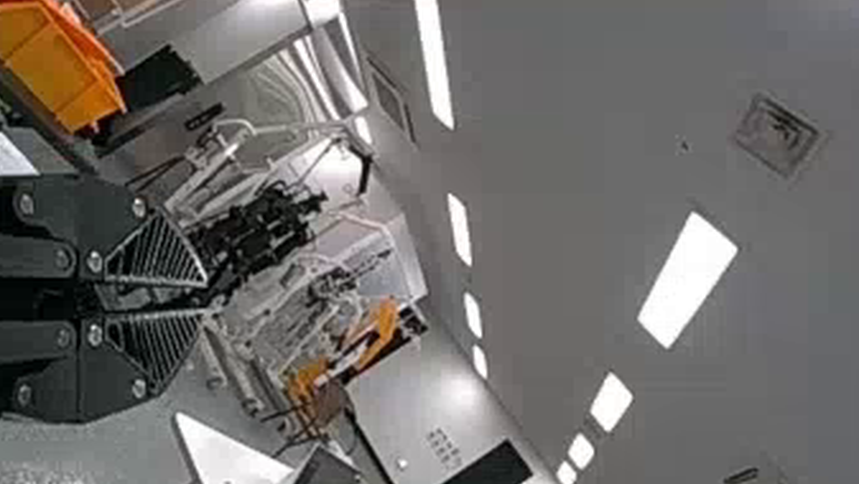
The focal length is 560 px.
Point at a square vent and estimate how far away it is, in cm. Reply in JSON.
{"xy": [776, 136], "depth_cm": 202.4}
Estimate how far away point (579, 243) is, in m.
3.885
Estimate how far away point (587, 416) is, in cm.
575.4
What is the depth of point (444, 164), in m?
5.452
